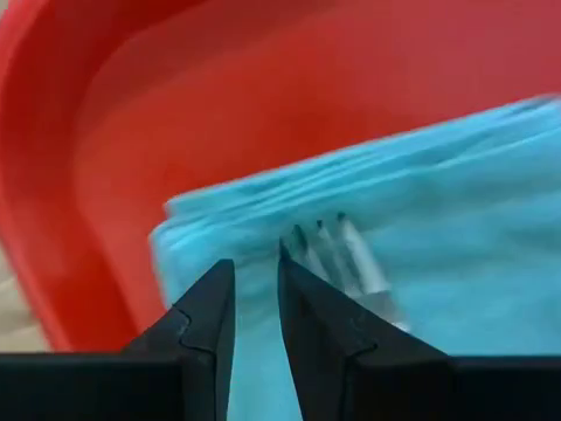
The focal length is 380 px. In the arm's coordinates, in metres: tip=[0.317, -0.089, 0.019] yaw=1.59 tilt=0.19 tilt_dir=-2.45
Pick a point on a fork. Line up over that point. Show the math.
Fork: pixel (340, 253)
Where the gripper would land: (261, 271)
Offset right in the image ≈ 0.023 m
Offset up in the image ≈ 0.007 m
Image right, in the arm's axes = (cos(yaw), sin(yaw)) = (cos(1.59), sin(1.59)) = (-0.019, 1.000)
Image up, in the arm's axes = (-sin(yaw), cos(yaw)) = (-1.000, -0.019)
Move = offset right × image right + offset up × image up = 0.023 × (-0.019, 1.000) + 0.007 × (-1.000, -0.019) = (-0.007, 0.023) m
Goal = tip + move = (0.317, -0.089) + (-0.007, 0.023) = (0.310, -0.066) m
Distance to move = √((-0.007)² + 0.023²) = 0.024 m
Lined up already (within 0.02 m)? 0.024 ≥ 0.02, so no
